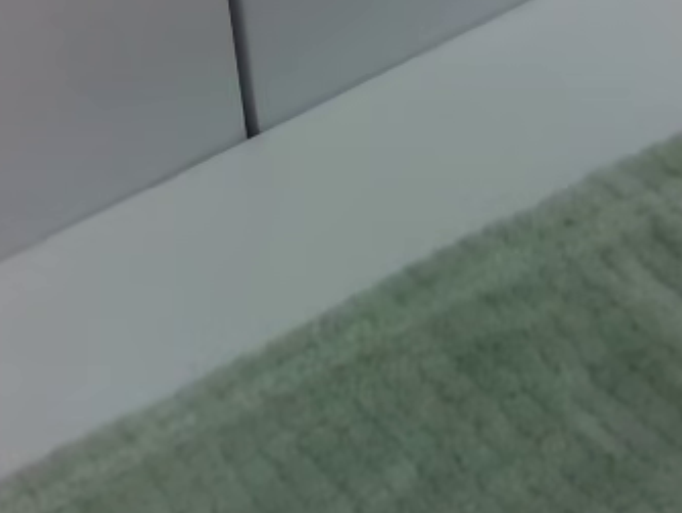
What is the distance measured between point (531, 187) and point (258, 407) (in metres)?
0.105

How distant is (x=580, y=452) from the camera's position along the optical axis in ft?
0.936

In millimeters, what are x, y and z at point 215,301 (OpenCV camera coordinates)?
(-33, 12, 327)

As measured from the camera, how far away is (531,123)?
0.369 m

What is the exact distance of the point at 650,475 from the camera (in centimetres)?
28.1

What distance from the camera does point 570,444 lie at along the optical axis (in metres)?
0.287

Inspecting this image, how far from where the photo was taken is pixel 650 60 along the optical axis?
15.16 inches

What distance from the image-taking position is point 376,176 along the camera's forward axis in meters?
0.357

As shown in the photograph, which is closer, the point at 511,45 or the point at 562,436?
the point at 562,436

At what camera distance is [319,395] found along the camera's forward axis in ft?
0.983

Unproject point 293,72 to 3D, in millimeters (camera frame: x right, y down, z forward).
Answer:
(-14, -55, 370)

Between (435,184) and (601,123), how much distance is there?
2.11 inches

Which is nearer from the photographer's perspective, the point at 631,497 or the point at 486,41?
the point at 631,497

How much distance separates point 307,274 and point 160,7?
80mm

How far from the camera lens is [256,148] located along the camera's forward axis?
14.57 inches

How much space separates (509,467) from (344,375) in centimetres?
4.7

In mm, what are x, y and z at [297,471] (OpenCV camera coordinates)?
(-10, 50, 285)

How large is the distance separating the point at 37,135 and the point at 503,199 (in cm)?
12.7

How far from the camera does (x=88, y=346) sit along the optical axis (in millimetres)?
319

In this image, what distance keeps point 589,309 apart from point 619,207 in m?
0.036
